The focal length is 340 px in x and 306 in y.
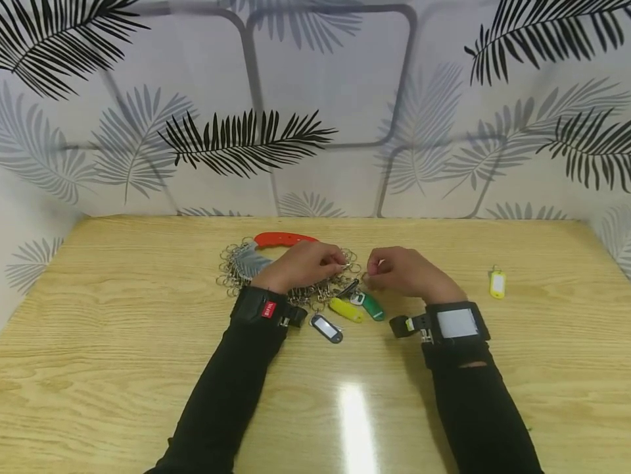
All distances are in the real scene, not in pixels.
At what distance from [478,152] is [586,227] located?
298 millimetres

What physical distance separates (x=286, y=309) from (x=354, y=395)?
0.152 meters

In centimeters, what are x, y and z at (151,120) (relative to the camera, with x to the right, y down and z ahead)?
(-23.7, -18.6, 48.7)

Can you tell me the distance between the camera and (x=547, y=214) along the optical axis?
0.660 m

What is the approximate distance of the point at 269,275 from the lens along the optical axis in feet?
1.464

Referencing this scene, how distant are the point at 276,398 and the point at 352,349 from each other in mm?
128

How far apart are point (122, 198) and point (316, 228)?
37.2 cm

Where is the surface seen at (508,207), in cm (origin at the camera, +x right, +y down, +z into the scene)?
(36.5, -6.2, 64.9)

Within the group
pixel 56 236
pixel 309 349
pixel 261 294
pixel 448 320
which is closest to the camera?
pixel 448 320

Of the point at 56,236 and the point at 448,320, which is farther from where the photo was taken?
the point at 56,236

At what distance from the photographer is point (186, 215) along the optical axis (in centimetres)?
68.5

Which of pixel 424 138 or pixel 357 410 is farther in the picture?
pixel 424 138

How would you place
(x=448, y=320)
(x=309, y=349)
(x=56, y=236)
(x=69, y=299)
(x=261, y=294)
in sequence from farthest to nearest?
(x=56, y=236)
(x=69, y=299)
(x=309, y=349)
(x=261, y=294)
(x=448, y=320)

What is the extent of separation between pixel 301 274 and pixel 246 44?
318mm

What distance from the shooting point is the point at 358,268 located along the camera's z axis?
1.925ft

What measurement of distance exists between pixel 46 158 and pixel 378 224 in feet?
1.877

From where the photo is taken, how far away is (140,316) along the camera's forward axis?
1.733 ft

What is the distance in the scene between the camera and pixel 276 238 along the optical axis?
0.622 metres

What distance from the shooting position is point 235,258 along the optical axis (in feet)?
1.897

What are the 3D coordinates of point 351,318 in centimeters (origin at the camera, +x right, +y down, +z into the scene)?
(5.5, 13.8, 52.0)

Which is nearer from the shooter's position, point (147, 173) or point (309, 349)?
point (309, 349)

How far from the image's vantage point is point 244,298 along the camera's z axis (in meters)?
0.440

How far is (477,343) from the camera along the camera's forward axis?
385 millimetres
